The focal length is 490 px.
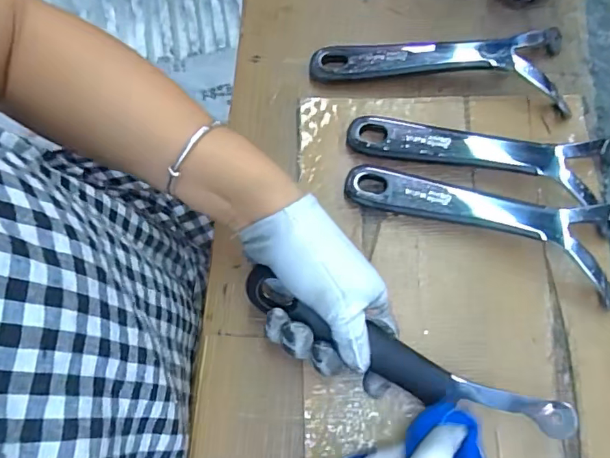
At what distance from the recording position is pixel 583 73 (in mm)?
425

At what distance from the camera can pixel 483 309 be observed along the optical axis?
1.197 ft

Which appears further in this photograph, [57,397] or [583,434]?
[583,434]

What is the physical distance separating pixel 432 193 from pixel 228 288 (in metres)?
0.174

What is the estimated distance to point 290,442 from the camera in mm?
345

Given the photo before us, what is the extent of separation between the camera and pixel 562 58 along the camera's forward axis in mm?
431

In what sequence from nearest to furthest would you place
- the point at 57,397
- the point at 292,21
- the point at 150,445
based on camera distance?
the point at 57,397, the point at 150,445, the point at 292,21

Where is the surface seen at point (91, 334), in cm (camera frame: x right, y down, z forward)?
(-9.0, 4.4, 21.7)

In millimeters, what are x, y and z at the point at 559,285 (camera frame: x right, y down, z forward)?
(199, 44, 369)

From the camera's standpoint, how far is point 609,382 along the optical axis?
13.49 inches

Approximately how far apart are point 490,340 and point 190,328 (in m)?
0.218

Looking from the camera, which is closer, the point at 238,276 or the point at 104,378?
the point at 104,378

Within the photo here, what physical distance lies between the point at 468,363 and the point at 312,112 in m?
0.237

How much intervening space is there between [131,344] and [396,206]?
0.218 metres

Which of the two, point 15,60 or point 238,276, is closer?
point 15,60

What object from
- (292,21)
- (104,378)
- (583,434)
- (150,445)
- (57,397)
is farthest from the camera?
(292,21)

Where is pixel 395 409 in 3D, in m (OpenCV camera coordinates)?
(0.065, 0.129, 0.347)

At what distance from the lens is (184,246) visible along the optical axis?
0.395 meters

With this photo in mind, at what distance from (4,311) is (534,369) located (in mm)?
328

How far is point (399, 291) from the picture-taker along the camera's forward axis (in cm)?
37.3

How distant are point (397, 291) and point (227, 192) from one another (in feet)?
0.493

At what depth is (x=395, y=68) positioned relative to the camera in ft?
1.359

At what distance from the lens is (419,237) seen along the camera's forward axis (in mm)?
382
